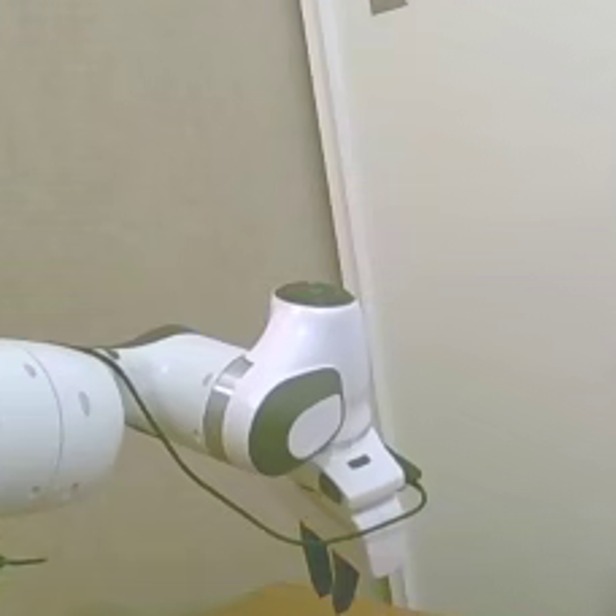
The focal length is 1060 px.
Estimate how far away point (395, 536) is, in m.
0.956
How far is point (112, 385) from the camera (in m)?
0.671
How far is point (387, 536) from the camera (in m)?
0.950
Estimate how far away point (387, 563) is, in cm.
96.2
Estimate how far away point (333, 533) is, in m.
0.993
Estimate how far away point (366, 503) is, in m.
0.929
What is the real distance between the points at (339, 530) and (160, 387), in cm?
21.8
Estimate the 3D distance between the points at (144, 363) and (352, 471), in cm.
20.0
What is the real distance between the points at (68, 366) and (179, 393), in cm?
21.2
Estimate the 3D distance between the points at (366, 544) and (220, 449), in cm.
16.5
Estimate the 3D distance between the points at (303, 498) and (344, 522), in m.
0.068
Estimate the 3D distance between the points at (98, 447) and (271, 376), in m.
0.210
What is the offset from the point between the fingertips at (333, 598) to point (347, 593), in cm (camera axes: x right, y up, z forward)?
1.6, 0.8, -2.1
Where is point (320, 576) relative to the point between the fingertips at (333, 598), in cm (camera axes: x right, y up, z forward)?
-1.2, 2.4, -1.5
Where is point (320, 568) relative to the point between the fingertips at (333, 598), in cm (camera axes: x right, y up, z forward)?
-1.2, 3.3, -2.0
